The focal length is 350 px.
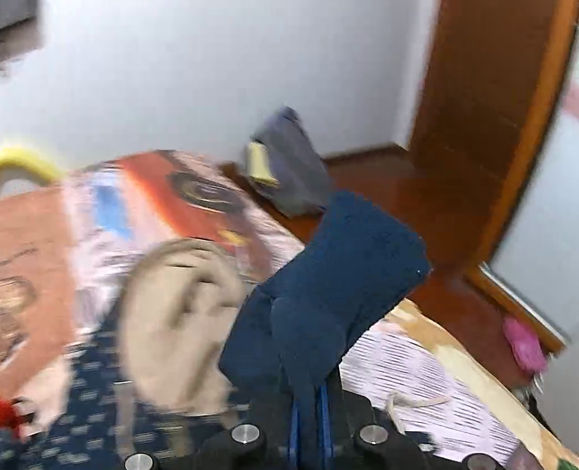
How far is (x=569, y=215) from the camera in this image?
0.821 meters

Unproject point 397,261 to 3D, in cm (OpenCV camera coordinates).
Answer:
(4.1, 0.9, 12.7)

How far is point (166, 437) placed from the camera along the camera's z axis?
23.6 cm

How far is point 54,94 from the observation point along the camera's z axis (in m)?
0.919

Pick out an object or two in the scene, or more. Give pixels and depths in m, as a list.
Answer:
- door (496, 86): 1.407 m
- beige hood (180, 311): 0.359 m

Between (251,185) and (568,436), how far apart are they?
5.110ft

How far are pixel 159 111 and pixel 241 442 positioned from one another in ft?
4.424

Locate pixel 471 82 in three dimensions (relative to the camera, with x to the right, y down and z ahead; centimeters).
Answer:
(93.2, -83.9, 152.4)

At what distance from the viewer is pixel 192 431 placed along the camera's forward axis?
23.2cm

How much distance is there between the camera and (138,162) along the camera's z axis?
24.59 inches

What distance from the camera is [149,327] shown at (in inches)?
12.81

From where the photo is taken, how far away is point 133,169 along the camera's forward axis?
59.4cm

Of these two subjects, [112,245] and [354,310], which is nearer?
[354,310]

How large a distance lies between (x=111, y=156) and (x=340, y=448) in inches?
53.66

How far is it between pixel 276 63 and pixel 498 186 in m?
1.257

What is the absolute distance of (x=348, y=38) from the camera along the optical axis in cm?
148.3

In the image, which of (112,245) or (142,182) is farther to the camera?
(142,182)

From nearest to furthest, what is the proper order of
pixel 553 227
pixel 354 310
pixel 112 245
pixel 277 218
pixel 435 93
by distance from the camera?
pixel 354 310, pixel 112 245, pixel 553 227, pixel 277 218, pixel 435 93
